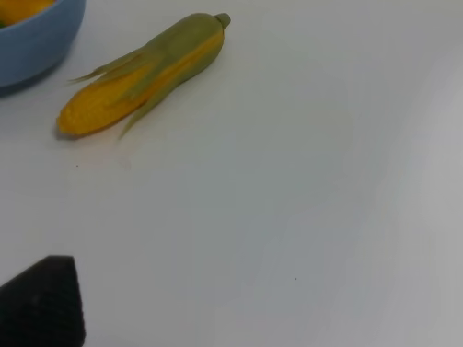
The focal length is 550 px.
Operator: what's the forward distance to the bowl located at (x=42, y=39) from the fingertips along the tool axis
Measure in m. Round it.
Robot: 0.38m.
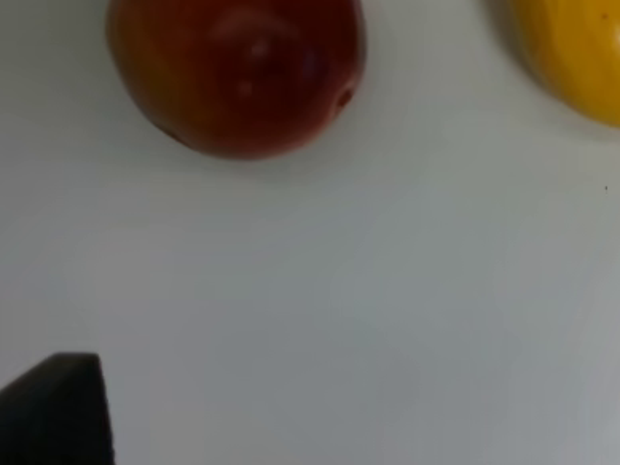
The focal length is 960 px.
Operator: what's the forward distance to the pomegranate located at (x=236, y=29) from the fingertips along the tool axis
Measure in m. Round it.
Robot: 0.17m.
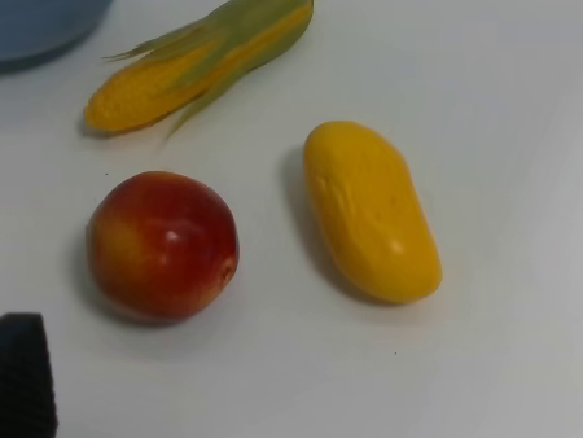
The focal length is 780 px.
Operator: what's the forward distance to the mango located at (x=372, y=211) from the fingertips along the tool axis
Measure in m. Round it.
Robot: 0.28m.
